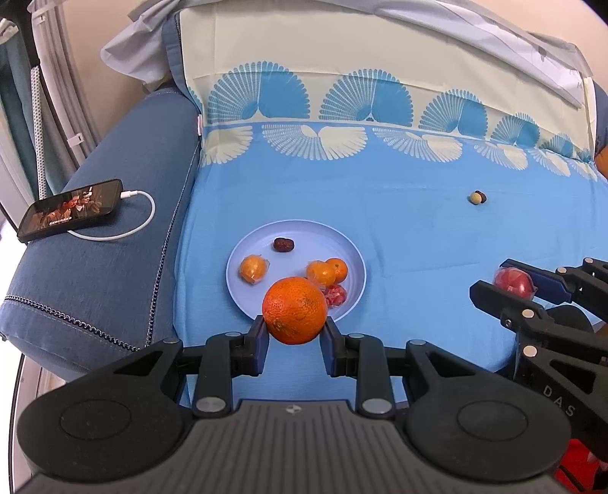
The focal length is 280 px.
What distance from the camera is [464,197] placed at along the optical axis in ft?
1.799

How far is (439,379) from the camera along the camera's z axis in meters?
0.066

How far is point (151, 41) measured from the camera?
19.79 inches

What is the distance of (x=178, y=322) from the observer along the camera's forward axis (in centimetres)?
34.4

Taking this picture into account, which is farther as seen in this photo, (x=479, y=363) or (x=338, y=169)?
(x=338, y=169)

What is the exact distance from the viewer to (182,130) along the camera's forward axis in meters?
0.538

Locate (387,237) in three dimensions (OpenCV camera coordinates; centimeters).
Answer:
(15.9, -2.7, 47.5)

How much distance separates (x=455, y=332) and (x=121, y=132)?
680 mm

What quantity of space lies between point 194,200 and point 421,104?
2.197 ft

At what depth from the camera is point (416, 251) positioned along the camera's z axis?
17.79 inches

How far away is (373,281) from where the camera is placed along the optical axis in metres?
0.413

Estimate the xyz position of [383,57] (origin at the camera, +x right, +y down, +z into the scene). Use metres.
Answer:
(0.231, -0.519, 0.591)

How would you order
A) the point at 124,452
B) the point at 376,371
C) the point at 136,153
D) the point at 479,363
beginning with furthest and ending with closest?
the point at 136,153 > the point at 479,363 > the point at 376,371 > the point at 124,452

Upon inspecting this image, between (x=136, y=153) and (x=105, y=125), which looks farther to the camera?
(x=105, y=125)

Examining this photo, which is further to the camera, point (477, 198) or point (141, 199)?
point (477, 198)

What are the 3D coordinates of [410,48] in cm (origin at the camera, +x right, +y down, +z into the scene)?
(31.3, -55.6, 57.1)

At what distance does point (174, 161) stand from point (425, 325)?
510mm

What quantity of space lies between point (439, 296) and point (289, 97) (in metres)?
0.585

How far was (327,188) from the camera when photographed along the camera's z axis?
0.564m

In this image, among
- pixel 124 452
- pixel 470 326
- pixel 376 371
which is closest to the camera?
pixel 124 452

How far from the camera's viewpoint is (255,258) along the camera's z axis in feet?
1.303

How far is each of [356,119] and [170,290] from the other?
2.100 feet

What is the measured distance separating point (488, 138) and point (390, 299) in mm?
772
